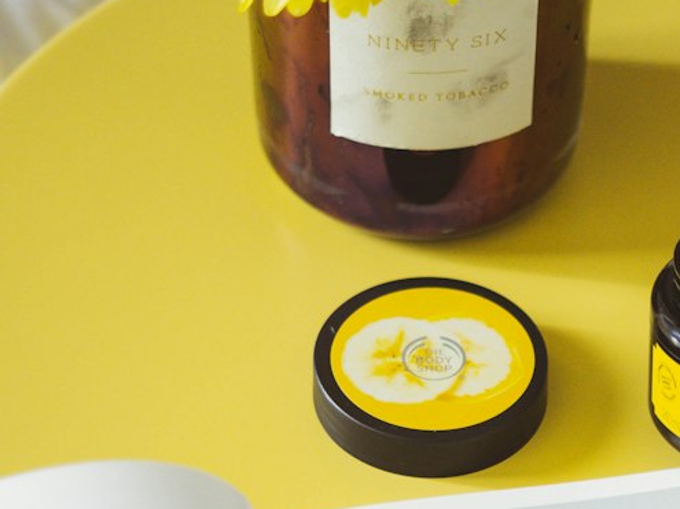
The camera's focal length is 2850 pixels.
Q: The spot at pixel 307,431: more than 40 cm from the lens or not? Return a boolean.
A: true
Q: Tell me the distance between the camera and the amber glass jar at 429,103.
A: 92.1 cm
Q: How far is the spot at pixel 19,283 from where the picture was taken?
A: 95.6 cm
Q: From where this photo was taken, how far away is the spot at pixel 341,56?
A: 90.7 cm
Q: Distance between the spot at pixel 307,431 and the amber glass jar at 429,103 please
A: 11.3 cm
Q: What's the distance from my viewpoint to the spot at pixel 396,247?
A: 98.7 cm
